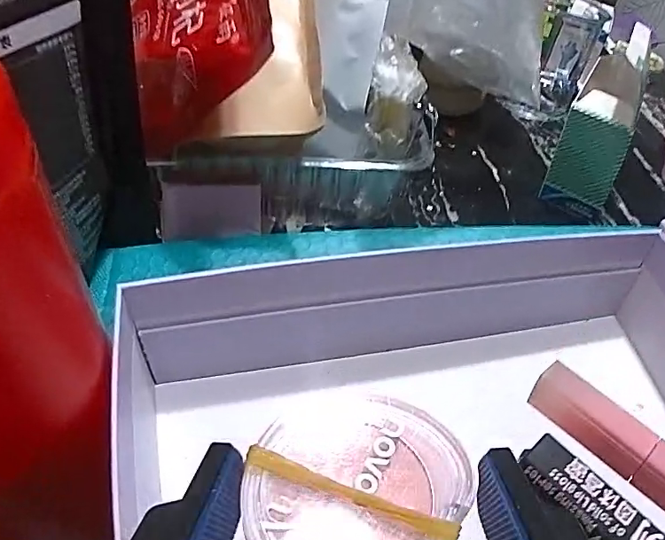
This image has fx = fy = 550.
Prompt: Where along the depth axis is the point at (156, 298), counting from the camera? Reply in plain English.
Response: It's 6.8 inches away.

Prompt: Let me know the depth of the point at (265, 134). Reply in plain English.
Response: Its depth is about 8.9 inches.

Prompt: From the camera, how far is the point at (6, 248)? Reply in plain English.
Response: Depth: 3.9 inches.

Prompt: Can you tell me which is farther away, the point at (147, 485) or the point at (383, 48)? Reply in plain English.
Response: The point at (383, 48) sits farther back.

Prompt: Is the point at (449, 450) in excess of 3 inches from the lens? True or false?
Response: true

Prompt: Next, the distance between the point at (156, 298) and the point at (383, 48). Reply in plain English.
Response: Around 6.7 inches, point to point.

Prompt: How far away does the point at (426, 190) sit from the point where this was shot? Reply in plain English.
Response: Roughly 12.9 inches from the viewpoint.

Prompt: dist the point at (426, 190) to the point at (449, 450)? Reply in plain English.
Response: Somewhere around 9.1 inches.

